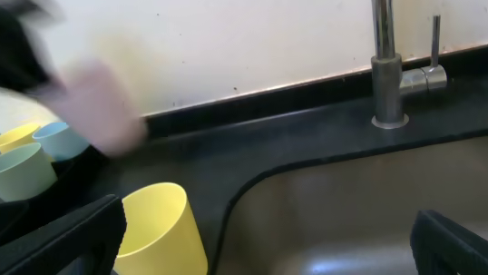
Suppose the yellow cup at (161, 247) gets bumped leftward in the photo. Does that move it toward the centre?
no

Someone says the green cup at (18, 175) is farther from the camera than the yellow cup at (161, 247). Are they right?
yes

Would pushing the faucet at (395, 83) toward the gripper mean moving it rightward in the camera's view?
no

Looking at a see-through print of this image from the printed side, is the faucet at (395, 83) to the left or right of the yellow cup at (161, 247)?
right

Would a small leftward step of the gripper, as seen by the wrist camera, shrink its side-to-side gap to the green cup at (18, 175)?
yes

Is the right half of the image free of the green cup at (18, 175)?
yes

